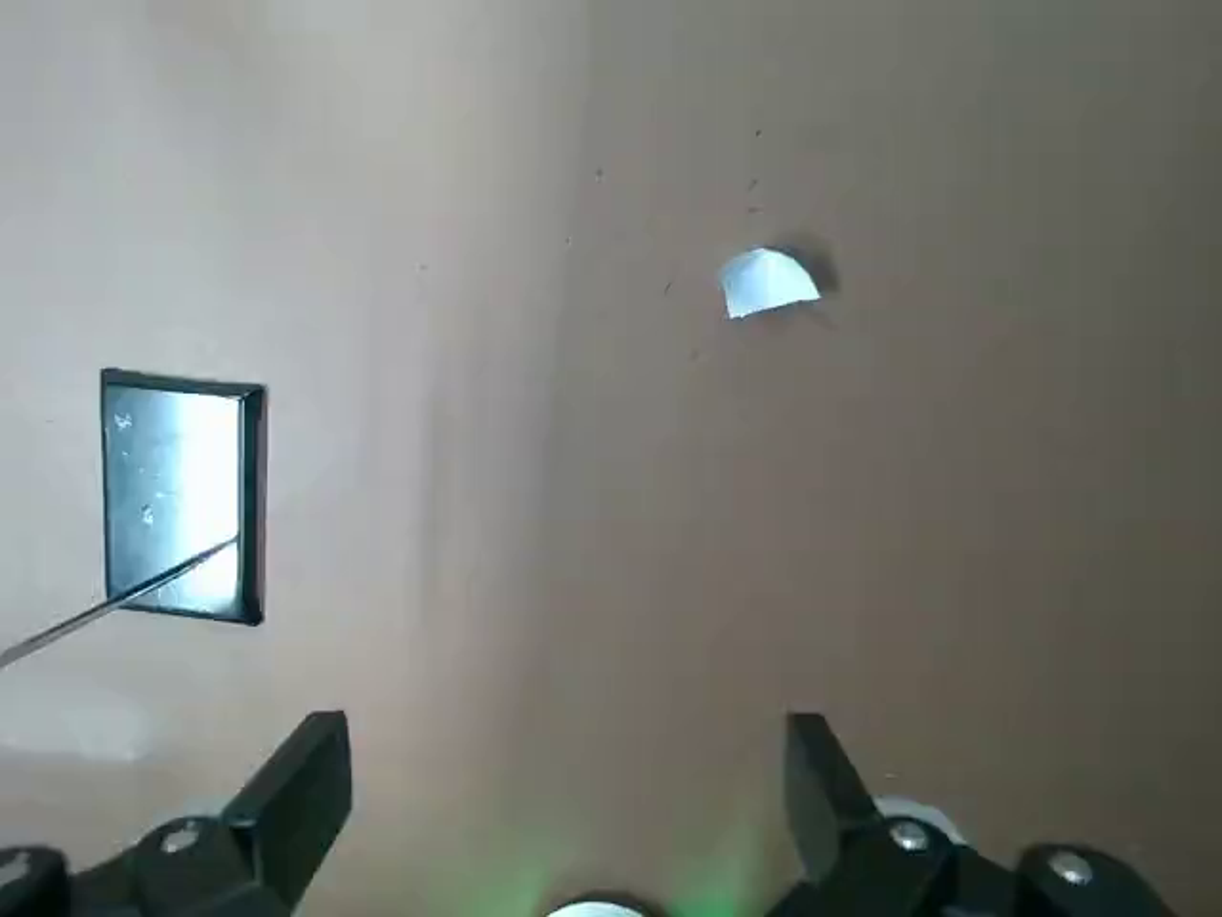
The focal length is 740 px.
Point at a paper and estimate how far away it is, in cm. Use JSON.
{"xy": [760, 281], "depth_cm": 56.2}
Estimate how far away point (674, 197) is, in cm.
56.3
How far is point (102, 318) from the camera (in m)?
0.597
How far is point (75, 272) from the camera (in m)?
0.591
